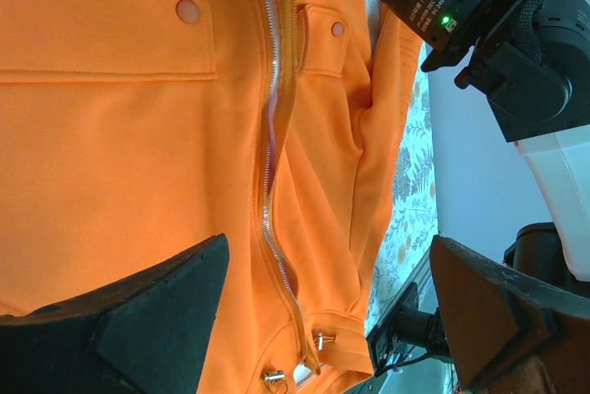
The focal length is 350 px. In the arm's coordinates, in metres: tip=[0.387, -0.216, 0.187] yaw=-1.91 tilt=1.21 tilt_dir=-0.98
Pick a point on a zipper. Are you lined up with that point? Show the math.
Zipper: pixel (269, 164)
Going straight down, the gripper lands at: (124, 225)
Offset right in the picture ≈ 0.124 m
Offset up in the picture ≈ 0.049 m
Picture right, in the arm's axes = (cos(yaw), sin(yaw)) = (cos(-1.91), sin(-1.91)) = (-0.333, -0.943)
Picture up, in the arm's axes = (-sin(yaw), cos(yaw)) = (0.943, -0.333)
Move = offset right × picture right + offset up × picture up = 0.124 × (-0.333, -0.943) + 0.049 × (0.943, -0.333) = (0.005, -0.133) m
New position = tip + move = (0.387, -0.216) + (0.005, -0.133) = (0.392, -0.349) m
Distance to move = √(0.005² + (-0.133)²) = 0.133 m
Lined up (within 0.02 m)? 0.133 ≥ 0.02, so no
